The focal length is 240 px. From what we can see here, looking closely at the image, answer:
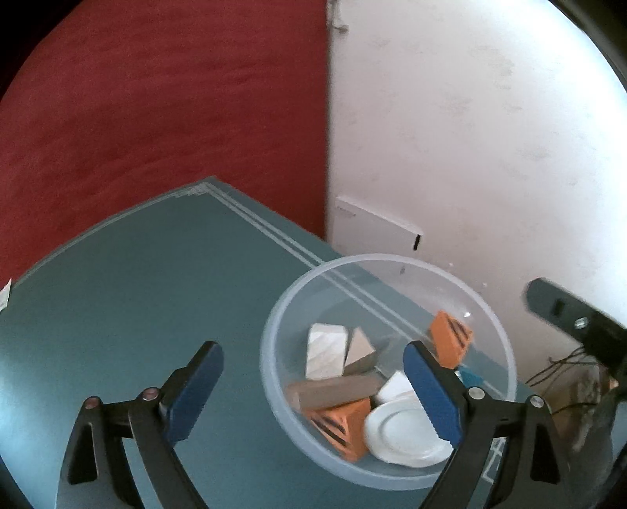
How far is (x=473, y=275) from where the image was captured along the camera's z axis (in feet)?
2.50

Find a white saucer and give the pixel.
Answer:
(399, 435)

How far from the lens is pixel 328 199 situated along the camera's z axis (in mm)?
1108

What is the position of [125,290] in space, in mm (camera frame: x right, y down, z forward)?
(-258, 23, 258)

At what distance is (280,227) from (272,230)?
1.6cm

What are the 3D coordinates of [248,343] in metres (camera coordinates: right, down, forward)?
(-0.061, 0.065, 0.212)

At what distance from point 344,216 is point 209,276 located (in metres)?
0.87

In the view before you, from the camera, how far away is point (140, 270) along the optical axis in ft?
0.95

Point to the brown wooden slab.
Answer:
(333, 389)

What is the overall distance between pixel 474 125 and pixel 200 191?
83.2 centimetres

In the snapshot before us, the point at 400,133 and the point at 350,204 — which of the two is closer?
the point at 400,133

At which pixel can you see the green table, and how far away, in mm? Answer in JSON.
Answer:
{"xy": [117, 294], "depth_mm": 251}

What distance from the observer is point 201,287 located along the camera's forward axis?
0.27 meters

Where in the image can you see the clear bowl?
(486, 313)

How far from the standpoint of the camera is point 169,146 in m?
0.53

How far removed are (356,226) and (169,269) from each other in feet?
2.85

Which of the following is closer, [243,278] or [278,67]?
[243,278]

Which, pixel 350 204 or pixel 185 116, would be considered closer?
pixel 185 116

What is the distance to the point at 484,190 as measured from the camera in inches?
24.07

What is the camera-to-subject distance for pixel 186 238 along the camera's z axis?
1.161 feet

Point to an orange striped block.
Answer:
[345,426]

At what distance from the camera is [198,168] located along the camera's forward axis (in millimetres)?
628
